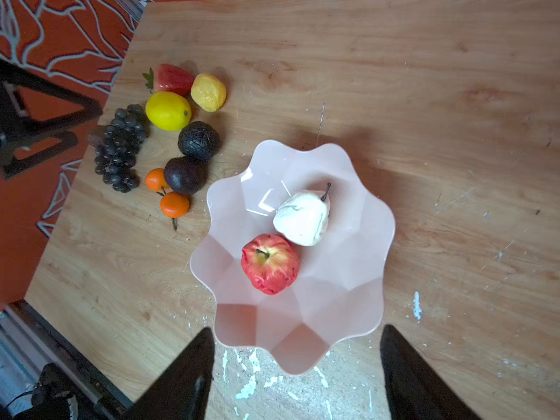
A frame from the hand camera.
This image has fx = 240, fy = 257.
If the image's left-right axis were kept as is, which side of the pale pear would the small yellow fruit at pixel <208, 91> be on: right or left?
Answer: Left
Making a collage where they overlap and the real depth order is kept, which of the red apple or the small yellow fruit at pixel <208, 91> goes in front?
Answer: The red apple
Trimming the picture from its right side, which would disappear sooner: the pale pear or the small yellow fruit at pixel <208, 91>?
Answer: The pale pear
With depth measured from the camera, does `depth(the small yellow fruit at pixel <208, 91>) > depth(the pale pear)` hold?
Answer: Yes
